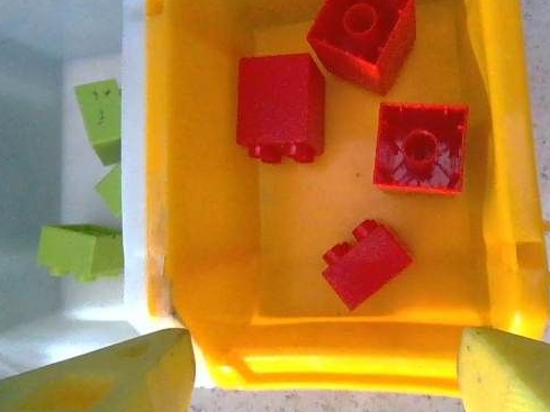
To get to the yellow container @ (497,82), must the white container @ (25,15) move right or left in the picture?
right
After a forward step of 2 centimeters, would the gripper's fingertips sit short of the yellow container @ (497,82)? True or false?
true
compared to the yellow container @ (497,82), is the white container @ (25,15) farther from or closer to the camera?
farther
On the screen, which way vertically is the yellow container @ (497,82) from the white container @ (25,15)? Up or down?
down
